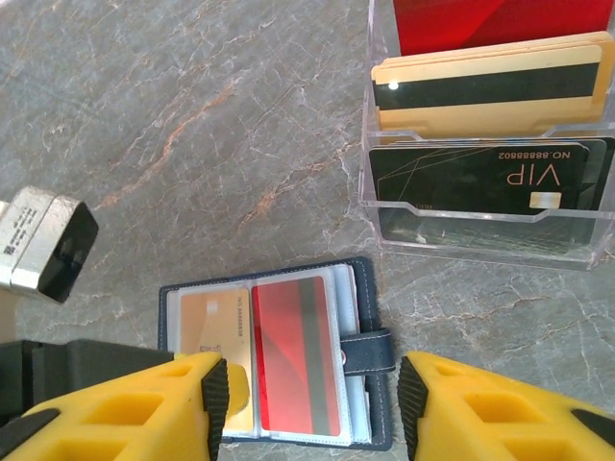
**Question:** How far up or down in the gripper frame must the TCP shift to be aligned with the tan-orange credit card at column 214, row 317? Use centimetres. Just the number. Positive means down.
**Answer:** 9.0

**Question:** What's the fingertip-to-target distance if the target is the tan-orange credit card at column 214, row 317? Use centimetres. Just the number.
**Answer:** 17.0

